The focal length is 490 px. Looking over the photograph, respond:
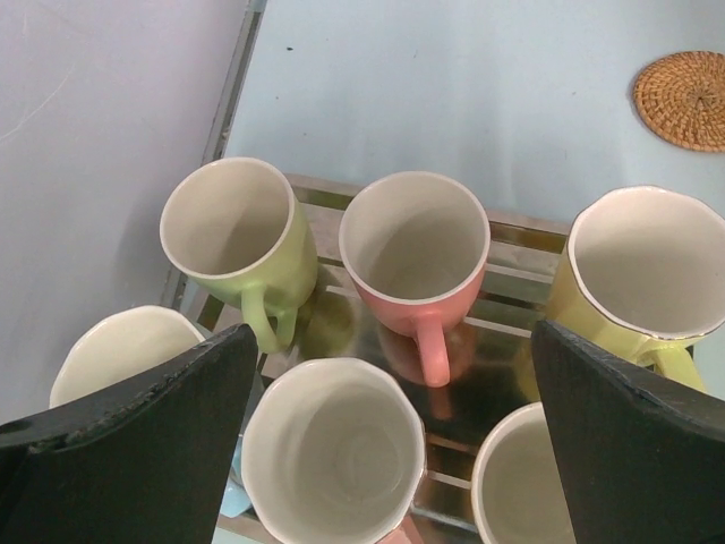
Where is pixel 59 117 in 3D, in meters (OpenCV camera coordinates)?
(-0.202, -0.103, 0.338)

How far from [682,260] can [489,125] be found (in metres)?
0.213

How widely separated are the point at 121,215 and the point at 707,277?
0.402 m

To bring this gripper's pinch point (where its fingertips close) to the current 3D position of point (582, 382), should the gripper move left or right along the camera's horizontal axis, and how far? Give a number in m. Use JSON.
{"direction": "right", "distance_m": 0.040}

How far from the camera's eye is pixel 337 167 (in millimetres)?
419

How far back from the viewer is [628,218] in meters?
0.253

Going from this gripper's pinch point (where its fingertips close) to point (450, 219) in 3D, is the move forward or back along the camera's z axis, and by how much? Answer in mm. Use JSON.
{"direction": "forward", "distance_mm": 143}

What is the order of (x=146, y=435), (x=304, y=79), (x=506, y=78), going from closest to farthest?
(x=146, y=435)
(x=506, y=78)
(x=304, y=79)

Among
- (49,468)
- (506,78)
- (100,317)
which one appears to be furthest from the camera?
(506,78)

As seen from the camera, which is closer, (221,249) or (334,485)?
(334,485)

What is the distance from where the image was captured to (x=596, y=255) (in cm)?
27.2

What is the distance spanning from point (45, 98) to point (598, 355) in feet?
1.194

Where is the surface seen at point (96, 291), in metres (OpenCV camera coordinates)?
(-0.197, 0.015, 0.377)

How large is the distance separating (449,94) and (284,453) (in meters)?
0.330

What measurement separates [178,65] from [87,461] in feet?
1.510

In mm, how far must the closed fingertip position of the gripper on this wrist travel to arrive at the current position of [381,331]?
205

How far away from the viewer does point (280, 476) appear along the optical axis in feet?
0.801

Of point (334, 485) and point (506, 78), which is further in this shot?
point (506, 78)

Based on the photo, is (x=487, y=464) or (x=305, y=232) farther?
(x=305, y=232)

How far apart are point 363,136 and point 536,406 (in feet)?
0.945

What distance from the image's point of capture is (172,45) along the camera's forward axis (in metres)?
0.450

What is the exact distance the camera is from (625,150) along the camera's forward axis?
379 millimetres

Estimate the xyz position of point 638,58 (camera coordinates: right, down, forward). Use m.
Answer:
(0.246, -0.190, 0.415)

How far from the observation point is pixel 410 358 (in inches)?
13.40

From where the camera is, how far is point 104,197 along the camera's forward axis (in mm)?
380

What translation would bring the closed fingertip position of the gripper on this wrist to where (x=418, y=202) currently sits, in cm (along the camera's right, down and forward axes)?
(2.5, -6.1, 14.3)

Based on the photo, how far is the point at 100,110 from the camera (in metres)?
0.372
